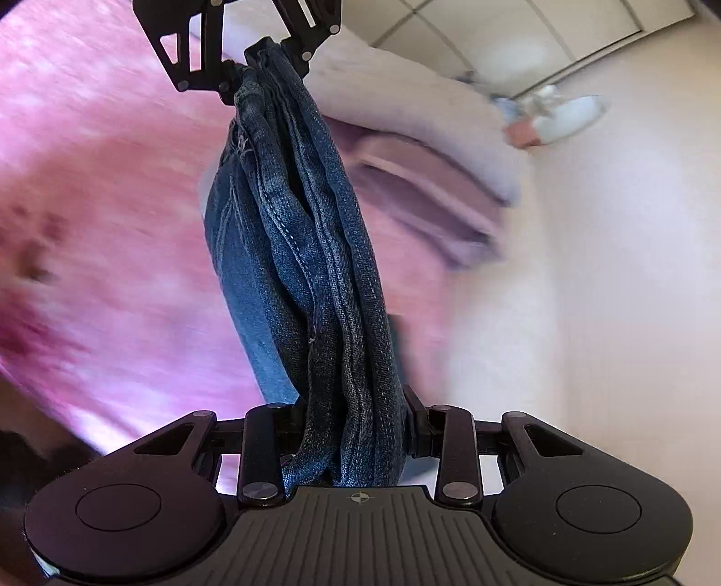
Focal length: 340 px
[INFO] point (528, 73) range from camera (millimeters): 1515
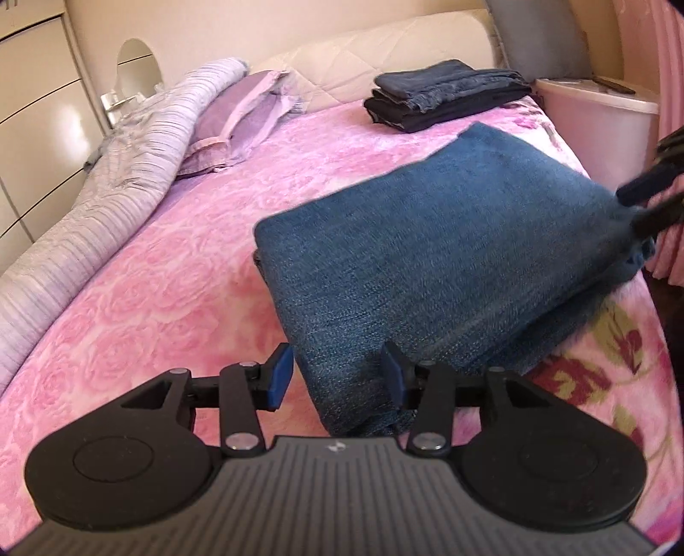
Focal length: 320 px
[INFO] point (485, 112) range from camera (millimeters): 557
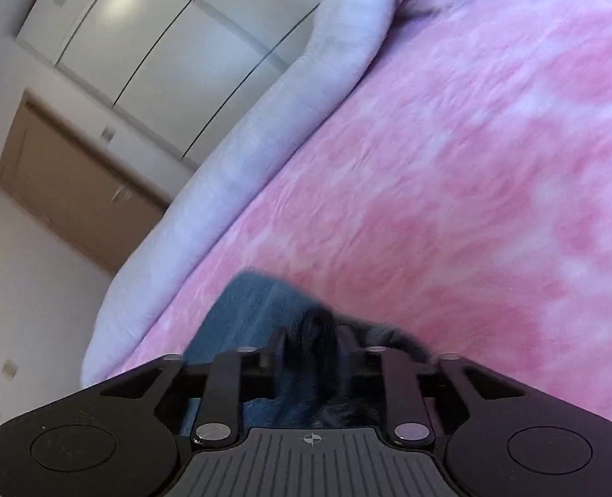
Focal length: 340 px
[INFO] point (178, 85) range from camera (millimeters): 1809
